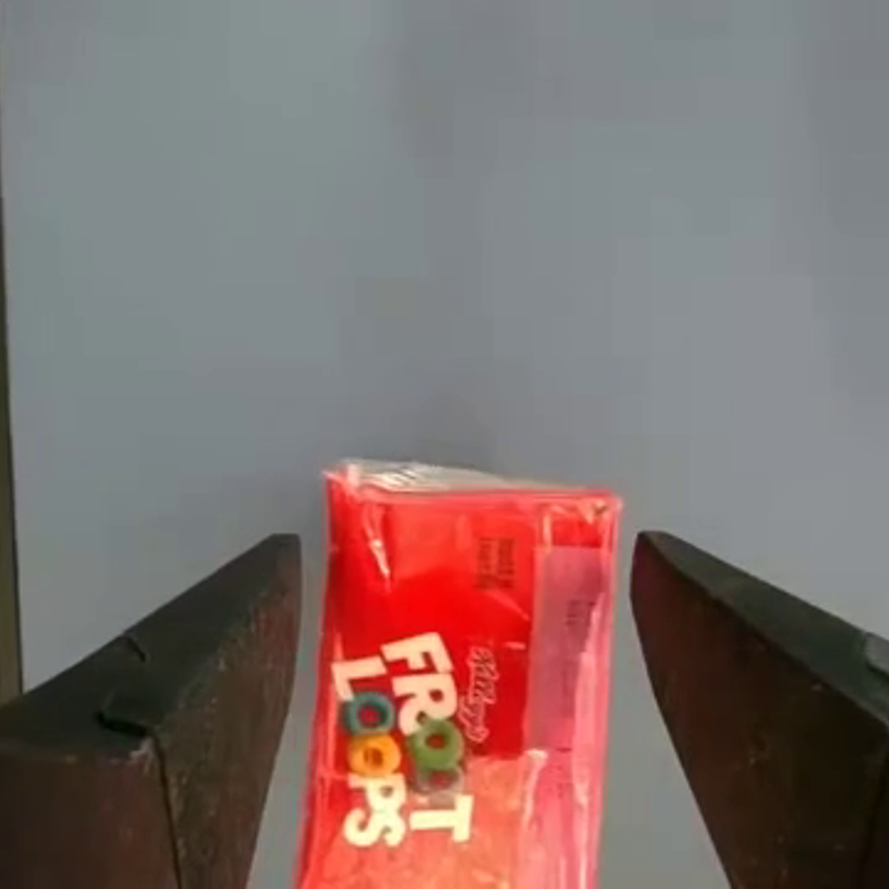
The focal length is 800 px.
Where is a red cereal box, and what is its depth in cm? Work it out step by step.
Position in the image: (467, 618)
Opposite edges: (318, 673), (607, 692)
Size in pixels = √((607 - 318)² + (692 - 673)²) = 290 px
True size ≈ 4.0 cm
Depth = focal length · true size / size in pixels = 800 · 4.0 / 290 = 11.0 cm
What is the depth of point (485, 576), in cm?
11.2
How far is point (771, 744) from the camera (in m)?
0.073
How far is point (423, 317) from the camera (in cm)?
23.9
